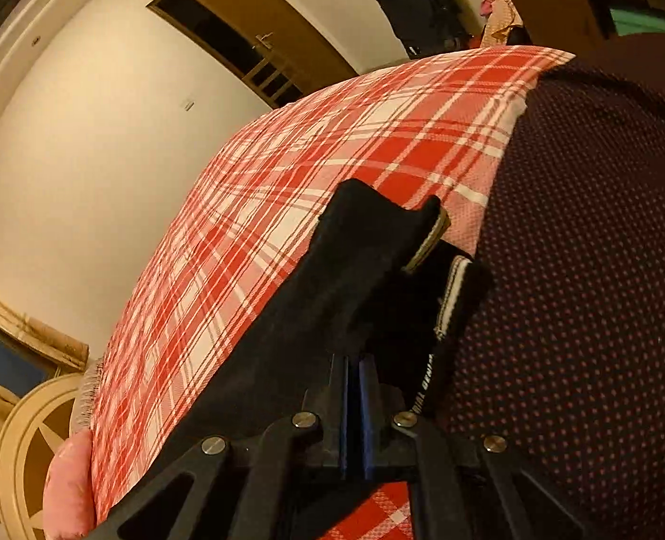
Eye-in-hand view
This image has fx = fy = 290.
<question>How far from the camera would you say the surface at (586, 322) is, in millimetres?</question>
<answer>approx. 74 millimetres</answer>
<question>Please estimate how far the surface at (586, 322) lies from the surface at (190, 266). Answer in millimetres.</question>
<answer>approx. 568 millimetres</answer>
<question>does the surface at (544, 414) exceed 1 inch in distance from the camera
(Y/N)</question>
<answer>Y</answer>
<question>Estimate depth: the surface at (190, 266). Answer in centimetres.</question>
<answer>approx. 51.1 centimetres</answer>
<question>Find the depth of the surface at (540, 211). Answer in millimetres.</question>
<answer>approx. 112 millimetres</answer>
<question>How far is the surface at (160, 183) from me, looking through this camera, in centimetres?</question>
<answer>approx. 190.0 centimetres</answer>
